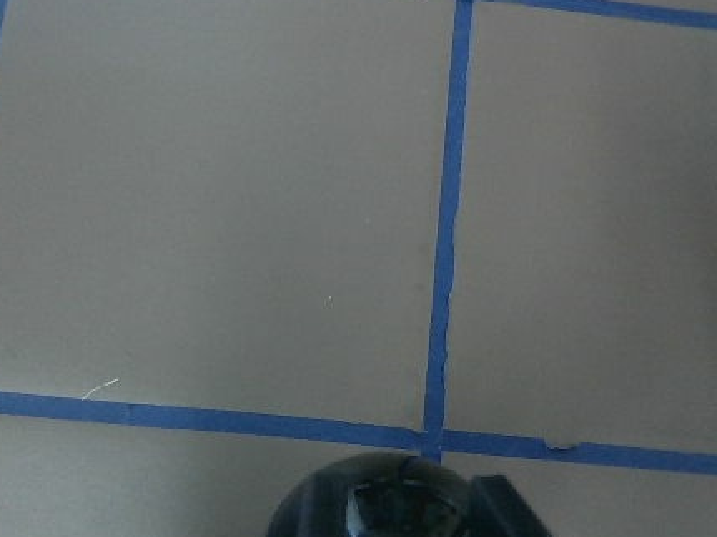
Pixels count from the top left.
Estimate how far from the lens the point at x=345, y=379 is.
371 mm.

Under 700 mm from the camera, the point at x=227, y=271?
Yes.

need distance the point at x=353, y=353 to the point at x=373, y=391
21 mm.

